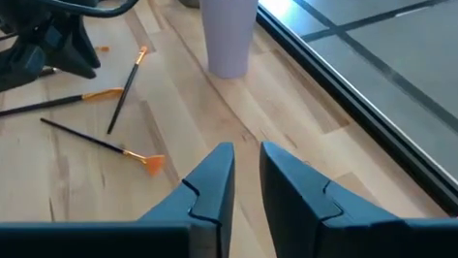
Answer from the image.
[request] For alignment with the lilac plastic cup near 228,11, how should the TCP move across and up or down in its own frame? Tell me briefly.
[reply] The offset is 5 millimetres left and 27 millimetres up.
[request] How far must I push the gripper forward so the fingertips line up with the thin orange-tipped brush near 152,161? Tell me briefly.
[reply] 214 millimetres or so.
[request] To get my fingers lined up with the thin orange-tipped brush near 152,161, which way and how far do I move sideways? Tell me briefly.
[reply] Best guess: 90 millimetres left.
[request] If the hand keeps moving straight where it points, how far until the fingertips are level with the lilac plastic cup near 228,11? Tell me briefly.
[reply] That'd be 287 millimetres.
